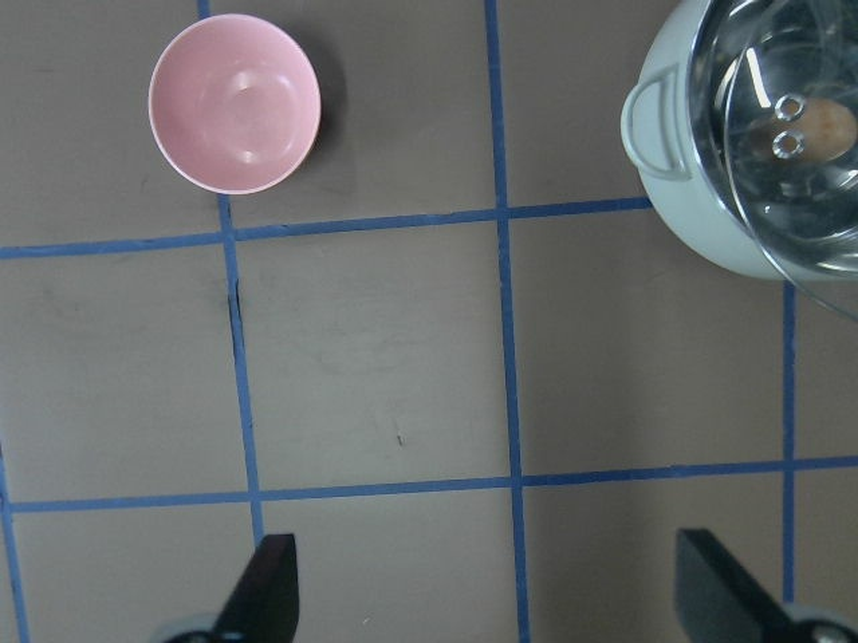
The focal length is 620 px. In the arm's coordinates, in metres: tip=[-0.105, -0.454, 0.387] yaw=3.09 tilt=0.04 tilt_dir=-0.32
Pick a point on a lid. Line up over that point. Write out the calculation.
Lid: at (791, 123)
Going straight down, the gripper lands at: (465, 347)
Error right in the image ~ 0.240 m
Error up in the image ~ 0.174 m
Image right, in the arm's axes = (cos(yaw), sin(yaw)) = (cos(3.09), sin(3.09)) = (-0.999, 0.052)
Image up, in the arm's axes = (-sin(yaw), cos(yaw)) = (-0.052, -0.999)
Move = error right * image right + error up * image up = 0.240 * (-0.999, 0.052) + 0.174 * (-0.052, -0.999) = (-0.249, -0.161) m
Target = tip + move = (-0.105, -0.454) + (-0.249, -0.161) = (-0.354, -0.615) m
Distance to move = sqrt((-0.249)**2 + (-0.161)**2) = 0.297 m
Lined up before moving (within 0.02 m)? 0.297 >= 0.02, so no
